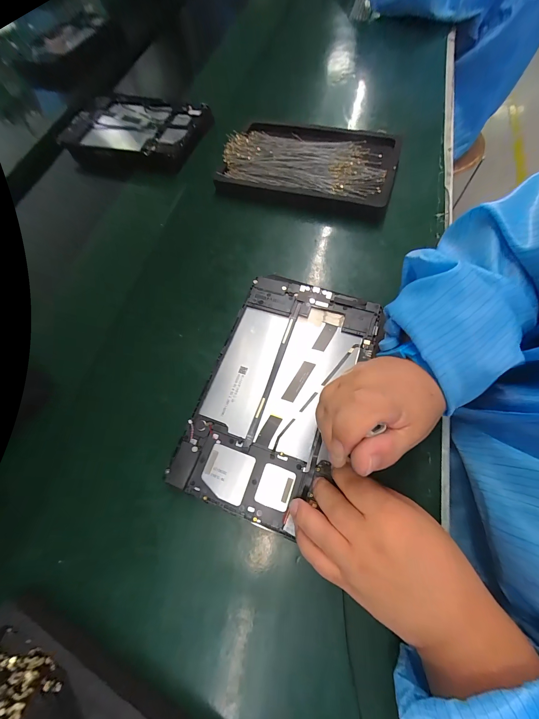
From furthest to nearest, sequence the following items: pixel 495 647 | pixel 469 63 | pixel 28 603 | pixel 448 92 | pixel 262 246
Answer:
pixel 469 63
pixel 448 92
pixel 262 246
pixel 28 603
pixel 495 647

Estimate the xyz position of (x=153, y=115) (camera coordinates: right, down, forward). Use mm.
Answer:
(-206, -435, 478)

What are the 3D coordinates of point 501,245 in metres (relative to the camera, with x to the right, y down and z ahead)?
(0.171, -0.084, 0.198)

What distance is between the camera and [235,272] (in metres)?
0.351

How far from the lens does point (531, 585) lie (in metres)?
0.155

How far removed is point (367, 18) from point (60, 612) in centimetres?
104.9

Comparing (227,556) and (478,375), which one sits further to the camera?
(227,556)

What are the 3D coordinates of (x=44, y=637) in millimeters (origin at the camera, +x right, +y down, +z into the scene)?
(-169, 208, 201)

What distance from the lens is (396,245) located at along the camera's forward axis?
0.342 m

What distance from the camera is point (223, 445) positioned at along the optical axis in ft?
0.822

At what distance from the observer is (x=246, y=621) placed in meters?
0.211

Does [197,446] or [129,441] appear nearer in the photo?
[197,446]

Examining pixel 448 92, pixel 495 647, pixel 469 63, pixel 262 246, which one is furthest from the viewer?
pixel 469 63

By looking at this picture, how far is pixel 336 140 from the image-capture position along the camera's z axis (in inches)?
16.37

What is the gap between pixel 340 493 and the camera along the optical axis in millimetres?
198

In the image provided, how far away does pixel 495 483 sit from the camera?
19.6 centimetres

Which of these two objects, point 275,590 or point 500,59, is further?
point 500,59

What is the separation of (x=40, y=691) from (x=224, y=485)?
18.2 centimetres

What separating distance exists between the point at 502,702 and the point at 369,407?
144mm

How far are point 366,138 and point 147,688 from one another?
0.649m

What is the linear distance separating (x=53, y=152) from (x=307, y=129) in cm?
47.9

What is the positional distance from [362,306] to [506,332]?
13.1cm

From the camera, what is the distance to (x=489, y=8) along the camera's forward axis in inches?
19.57
